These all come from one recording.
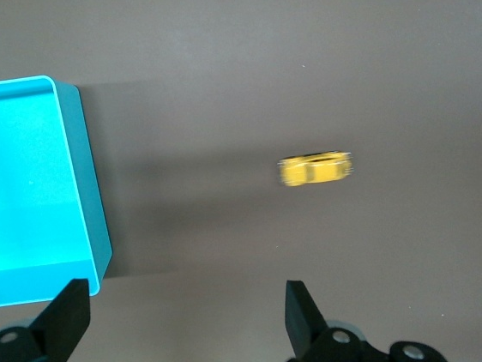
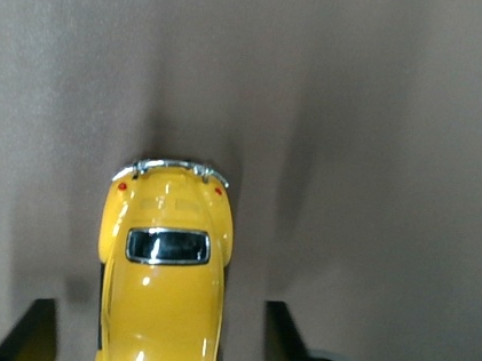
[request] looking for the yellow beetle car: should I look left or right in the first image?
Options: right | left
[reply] right
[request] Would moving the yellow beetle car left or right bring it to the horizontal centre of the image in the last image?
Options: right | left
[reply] right
